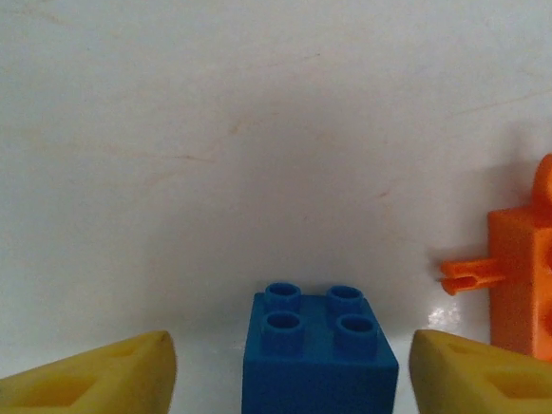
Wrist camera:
In this image, the depth of the blue block at (x=318, y=377) is roughly 7.4 cm.
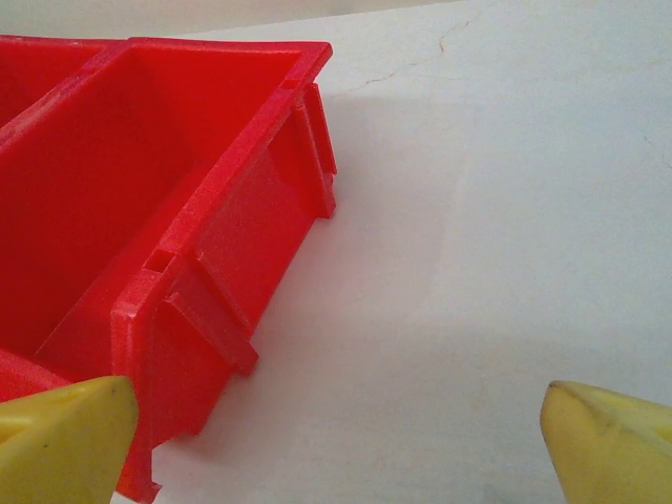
In this image, the depth of the tray at (x=247, y=210) is roughly 15.5 cm.
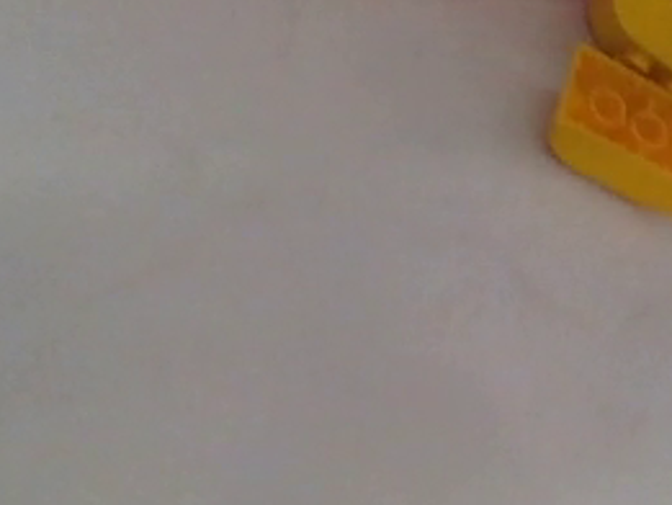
In this image, the depth of the surface at (x=557, y=444) is roughly 29.2 cm.
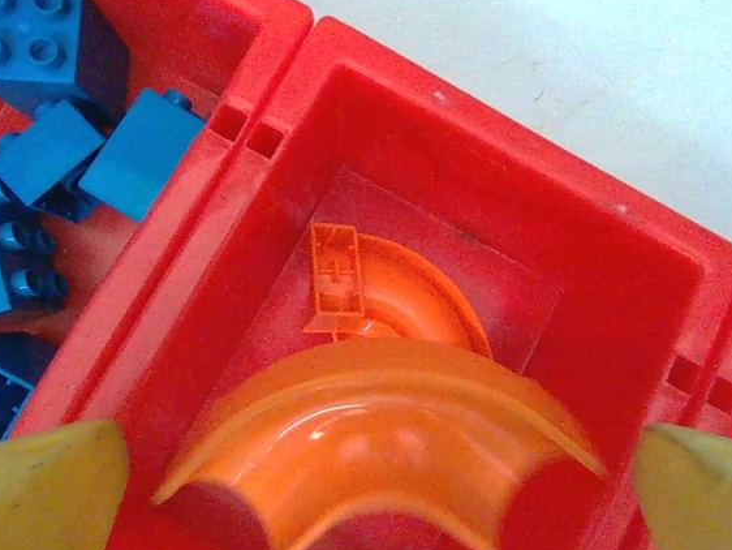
In this image, the depth of the red tray at (x=272, y=108) is roughly 11.7 cm.
